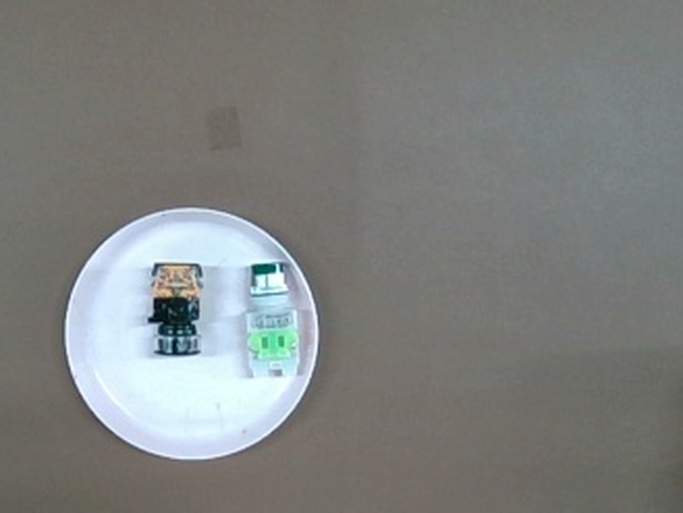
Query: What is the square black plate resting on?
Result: The plate is round and white; it rests on a brown surface
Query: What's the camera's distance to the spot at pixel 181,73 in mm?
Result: ~591 mm
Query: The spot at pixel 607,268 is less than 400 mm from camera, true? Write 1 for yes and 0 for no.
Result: 0
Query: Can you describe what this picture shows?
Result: A round white plate on a plain brown surface holds two small switch-like parts, one black and orange and the other grey and green.
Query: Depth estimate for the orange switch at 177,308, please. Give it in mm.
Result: ~568 mm
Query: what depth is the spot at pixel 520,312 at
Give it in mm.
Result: ~624 mm
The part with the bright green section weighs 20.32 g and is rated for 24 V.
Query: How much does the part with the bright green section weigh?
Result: 20.32 g
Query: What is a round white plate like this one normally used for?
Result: Holding or serving food
